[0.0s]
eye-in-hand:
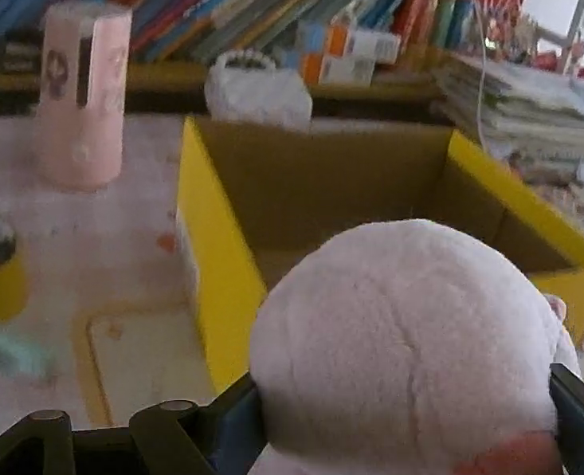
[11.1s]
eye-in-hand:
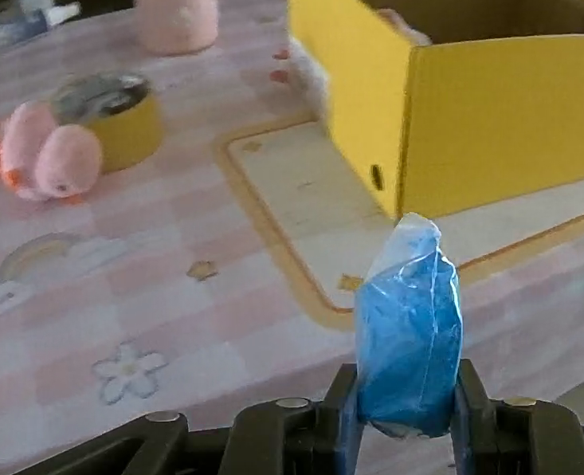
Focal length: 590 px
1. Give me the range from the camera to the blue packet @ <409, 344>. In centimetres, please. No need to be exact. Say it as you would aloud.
Twelve centimetres
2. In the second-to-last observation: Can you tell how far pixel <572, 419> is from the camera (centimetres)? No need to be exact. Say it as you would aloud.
Ten centimetres
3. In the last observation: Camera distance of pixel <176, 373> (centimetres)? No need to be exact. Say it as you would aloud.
Twenty-eight centimetres
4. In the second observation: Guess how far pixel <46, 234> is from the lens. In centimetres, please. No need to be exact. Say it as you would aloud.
Thirty-seven centimetres
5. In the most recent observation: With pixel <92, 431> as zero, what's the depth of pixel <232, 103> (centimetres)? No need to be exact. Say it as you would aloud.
Twenty-three centimetres
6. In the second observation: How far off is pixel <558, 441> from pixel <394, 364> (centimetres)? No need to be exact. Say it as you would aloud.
Four centimetres
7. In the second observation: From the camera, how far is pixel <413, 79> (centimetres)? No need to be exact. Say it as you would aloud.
Thirty centimetres
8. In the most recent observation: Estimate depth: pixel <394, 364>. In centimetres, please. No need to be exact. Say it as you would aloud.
Twelve centimetres
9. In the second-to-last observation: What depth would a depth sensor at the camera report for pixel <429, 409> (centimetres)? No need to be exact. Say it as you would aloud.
Eleven centimetres
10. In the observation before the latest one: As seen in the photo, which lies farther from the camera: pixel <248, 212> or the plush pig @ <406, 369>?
Pixel <248, 212>
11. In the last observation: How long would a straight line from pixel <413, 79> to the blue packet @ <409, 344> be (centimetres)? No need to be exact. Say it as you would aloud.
Twenty-one centimetres
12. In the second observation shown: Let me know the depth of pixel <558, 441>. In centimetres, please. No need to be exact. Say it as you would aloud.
Eight centimetres
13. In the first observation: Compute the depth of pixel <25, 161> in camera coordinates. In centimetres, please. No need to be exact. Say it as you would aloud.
Fifty-eight centimetres
